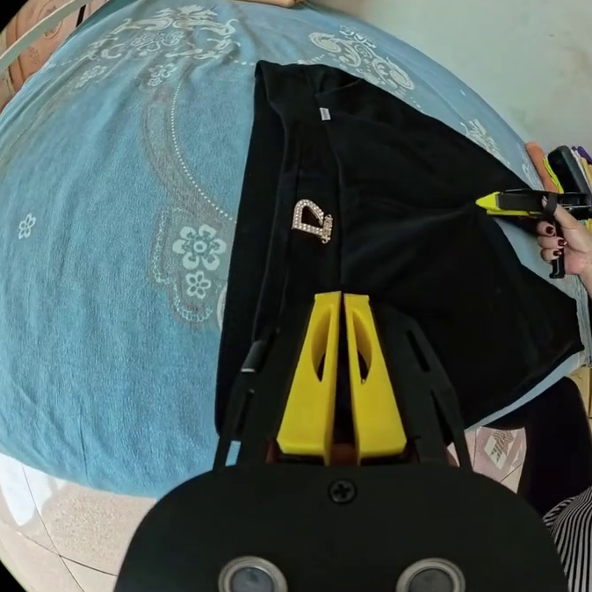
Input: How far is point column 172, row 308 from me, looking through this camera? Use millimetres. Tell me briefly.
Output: The range from the camera to point column 172, row 308 is 161 millimetres.
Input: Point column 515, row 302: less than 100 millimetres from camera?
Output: No
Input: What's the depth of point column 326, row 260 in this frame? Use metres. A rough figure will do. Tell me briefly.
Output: The z-distance from the camera to point column 326, row 260 is 0.20 metres.
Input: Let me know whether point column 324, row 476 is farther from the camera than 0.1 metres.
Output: No
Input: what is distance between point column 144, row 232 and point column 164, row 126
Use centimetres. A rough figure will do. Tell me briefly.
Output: The distance of point column 144, row 232 from point column 164, row 126 is about 12 centimetres.
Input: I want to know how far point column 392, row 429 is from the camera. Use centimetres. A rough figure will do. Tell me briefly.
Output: The camera sees point column 392, row 429 at a depth of 6 centimetres.
